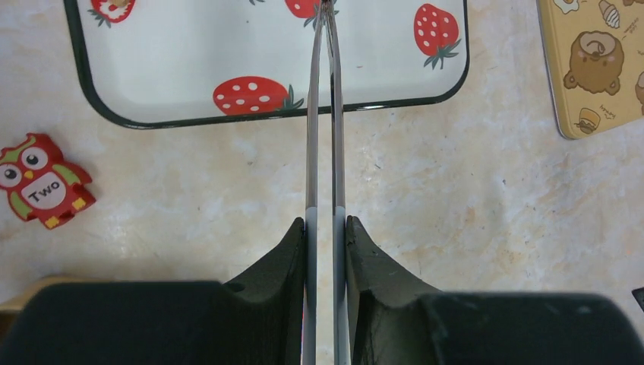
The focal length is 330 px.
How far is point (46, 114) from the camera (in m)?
0.272
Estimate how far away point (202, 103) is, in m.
0.294
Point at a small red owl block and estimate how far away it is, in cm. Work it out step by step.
Position in the image: (43, 182)
Endpoints: (19, 145), (69, 220)
Span in the image = sqrt((69 - 19)^2 + (220 - 145)^2) = 90 px
Physical span: about 6.8 cm
Distance = focal length * physical span / span in the image = 330 * 6.8 / 90 = 24.9 cm
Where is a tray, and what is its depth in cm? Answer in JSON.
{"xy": [188, 62], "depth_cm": 28.9}
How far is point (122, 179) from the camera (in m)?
0.290
